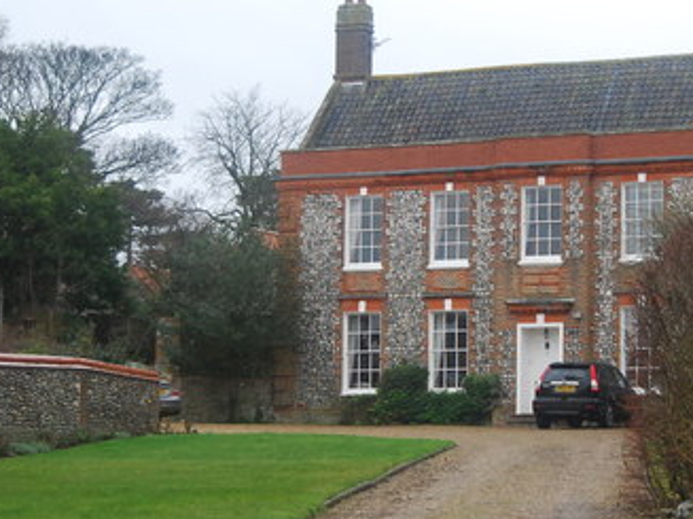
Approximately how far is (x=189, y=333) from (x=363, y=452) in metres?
18.2

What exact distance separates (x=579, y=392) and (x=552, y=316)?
18.7ft

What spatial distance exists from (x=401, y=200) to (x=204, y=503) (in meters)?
22.9

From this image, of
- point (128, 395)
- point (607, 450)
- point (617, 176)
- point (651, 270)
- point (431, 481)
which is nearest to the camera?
point (651, 270)

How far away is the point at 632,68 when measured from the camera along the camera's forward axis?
38.7 metres

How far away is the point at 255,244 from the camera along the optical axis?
39474 mm

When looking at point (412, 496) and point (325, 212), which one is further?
point (325, 212)

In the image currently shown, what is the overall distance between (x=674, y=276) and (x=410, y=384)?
2289 centimetres

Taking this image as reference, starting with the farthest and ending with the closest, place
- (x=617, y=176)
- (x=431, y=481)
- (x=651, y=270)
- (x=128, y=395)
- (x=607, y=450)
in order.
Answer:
(x=617, y=176) → (x=128, y=395) → (x=607, y=450) → (x=431, y=481) → (x=651, y=270)

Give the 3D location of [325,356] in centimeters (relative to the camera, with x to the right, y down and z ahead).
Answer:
(-53, 248, 3912)

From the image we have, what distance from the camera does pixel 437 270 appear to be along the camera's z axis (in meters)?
37.9

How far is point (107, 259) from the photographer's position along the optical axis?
143 feet

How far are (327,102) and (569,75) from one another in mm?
6544

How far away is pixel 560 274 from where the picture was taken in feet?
119

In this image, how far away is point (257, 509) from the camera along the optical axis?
15527 millimetres

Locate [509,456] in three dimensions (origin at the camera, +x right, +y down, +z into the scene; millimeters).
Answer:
(2369, 2869, 22121)

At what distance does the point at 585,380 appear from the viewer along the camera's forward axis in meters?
30.9

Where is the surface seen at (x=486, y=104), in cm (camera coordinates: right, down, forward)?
(360, -399, 3934)

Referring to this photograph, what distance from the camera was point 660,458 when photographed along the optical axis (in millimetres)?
14689

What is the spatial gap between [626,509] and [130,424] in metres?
14.8

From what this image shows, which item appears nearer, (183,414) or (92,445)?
(92,445)

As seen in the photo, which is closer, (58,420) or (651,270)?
(651,270)

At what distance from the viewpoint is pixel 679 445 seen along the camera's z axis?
14314mm
